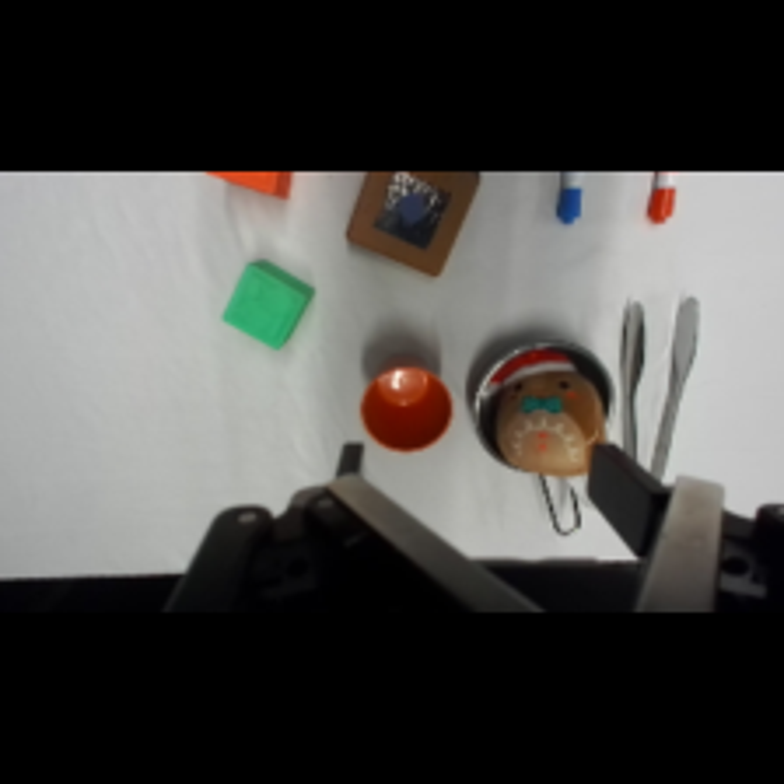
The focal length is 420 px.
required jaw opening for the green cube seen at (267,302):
56 millimetres
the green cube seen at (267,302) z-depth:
370 millimetres
